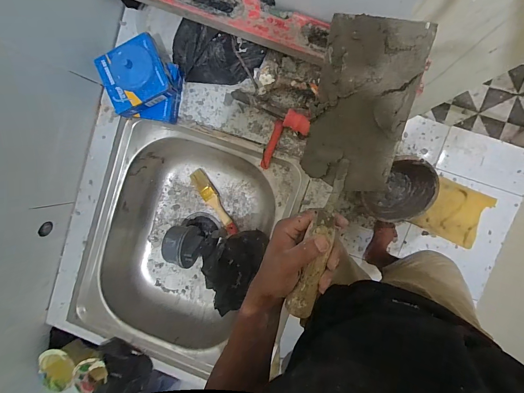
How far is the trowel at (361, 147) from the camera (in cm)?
33.5
